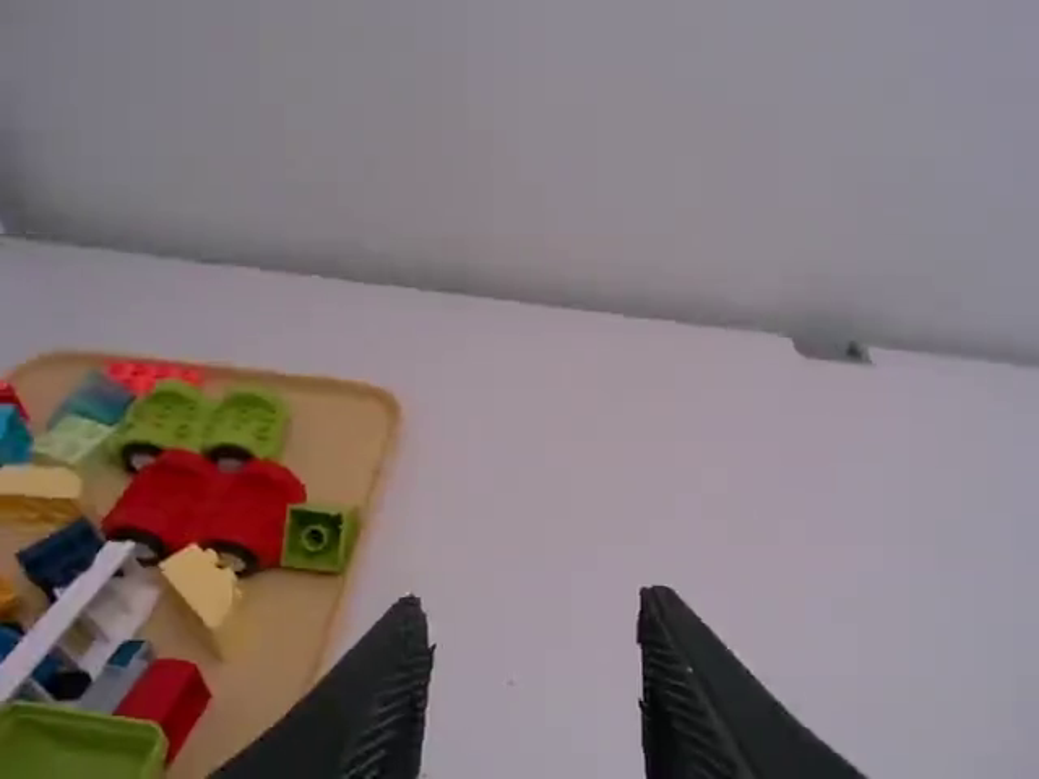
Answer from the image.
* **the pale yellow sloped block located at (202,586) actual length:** 4.7 cm.
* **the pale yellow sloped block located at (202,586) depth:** 30.0 cm.
